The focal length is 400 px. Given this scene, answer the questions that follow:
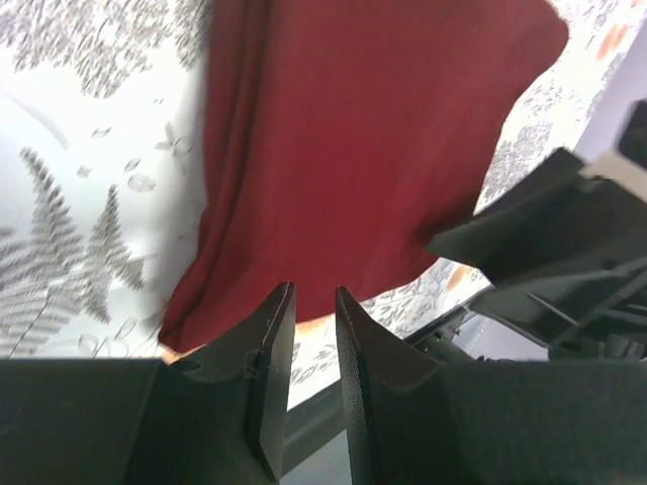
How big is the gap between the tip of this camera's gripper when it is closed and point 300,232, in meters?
0.045

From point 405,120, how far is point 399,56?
3.3 centimetres

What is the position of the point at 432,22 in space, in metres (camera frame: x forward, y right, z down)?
(0.167, 0.050, -0.095)

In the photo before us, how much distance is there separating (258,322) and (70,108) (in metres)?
0.086

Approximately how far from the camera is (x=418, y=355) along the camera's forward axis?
8.2 centimetres

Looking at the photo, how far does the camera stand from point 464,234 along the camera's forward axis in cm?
24.6

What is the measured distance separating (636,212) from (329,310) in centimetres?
19.3

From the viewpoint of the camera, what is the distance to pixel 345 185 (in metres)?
0.191

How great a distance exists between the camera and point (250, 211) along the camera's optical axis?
15.9 cm

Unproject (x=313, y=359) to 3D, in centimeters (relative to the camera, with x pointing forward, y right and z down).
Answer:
(32.2, -0.1, 9.2)

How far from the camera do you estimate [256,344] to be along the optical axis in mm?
89

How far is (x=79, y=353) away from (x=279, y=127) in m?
0.124

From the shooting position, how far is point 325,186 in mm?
182

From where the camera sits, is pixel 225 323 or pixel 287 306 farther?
pixel 225 323

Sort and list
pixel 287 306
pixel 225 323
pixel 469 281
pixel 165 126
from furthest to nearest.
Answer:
pixel 469 281
pixel 225 323
pixel 165 126
pixel 287 306

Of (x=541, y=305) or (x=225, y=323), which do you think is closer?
(x=225, y=323)

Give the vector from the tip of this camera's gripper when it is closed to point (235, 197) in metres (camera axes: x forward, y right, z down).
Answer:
(0.007, -0.030, -0.037)

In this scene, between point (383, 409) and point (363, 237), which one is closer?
point (383, 409)

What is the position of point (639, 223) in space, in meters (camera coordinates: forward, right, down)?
(0.227, 0.187, -0.013)

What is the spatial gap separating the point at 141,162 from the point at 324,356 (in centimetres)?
23.8

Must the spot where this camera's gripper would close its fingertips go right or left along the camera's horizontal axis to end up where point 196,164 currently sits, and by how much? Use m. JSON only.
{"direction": "left", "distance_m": 0.046}

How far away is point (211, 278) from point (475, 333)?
0.698m

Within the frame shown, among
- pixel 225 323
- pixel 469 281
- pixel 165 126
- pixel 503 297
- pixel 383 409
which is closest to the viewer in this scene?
pixel 383 409

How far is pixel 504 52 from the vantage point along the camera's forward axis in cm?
21.4

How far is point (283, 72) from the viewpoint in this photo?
0.446 ft

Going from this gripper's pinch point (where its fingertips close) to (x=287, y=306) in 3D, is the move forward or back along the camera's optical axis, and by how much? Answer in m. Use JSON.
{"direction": "back", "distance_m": 0.031}

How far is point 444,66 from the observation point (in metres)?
0.187
